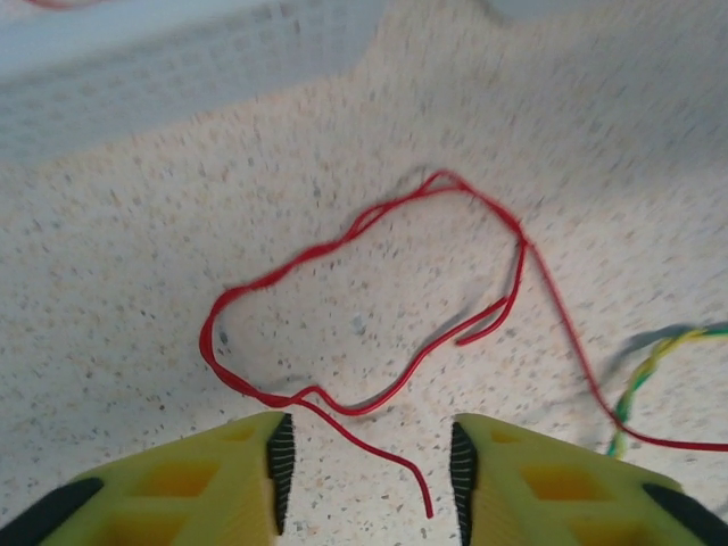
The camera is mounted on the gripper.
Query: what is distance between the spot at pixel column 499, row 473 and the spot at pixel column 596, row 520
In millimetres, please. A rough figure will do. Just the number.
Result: 13
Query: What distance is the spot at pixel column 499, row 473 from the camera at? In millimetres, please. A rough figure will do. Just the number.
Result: 66
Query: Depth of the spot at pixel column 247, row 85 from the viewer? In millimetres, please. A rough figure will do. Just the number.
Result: 218
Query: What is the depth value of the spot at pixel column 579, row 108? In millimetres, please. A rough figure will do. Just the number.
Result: 239
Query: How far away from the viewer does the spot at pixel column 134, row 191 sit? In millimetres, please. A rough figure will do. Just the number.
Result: 226
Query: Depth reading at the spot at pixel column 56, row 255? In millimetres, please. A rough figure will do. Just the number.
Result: 218
